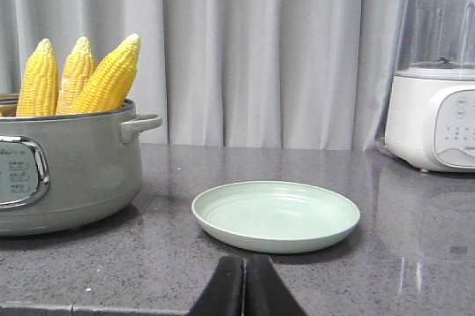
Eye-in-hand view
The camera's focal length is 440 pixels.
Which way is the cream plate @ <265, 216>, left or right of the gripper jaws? Right
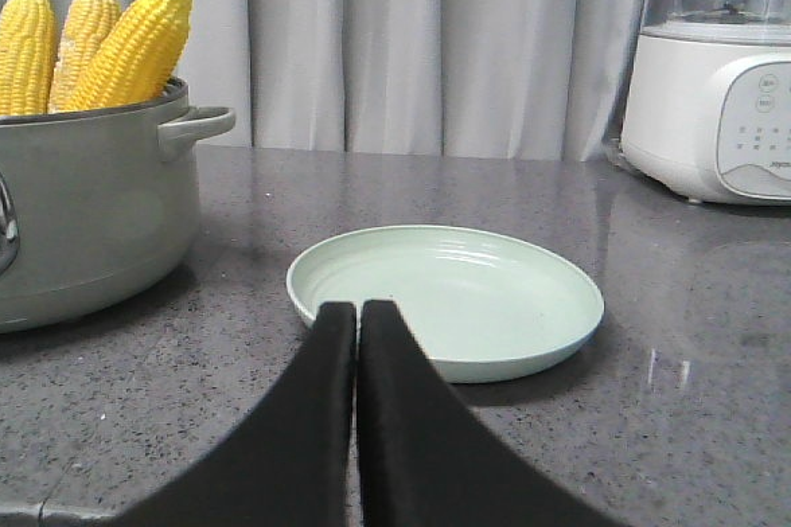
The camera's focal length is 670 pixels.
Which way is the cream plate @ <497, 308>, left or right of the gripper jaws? Right
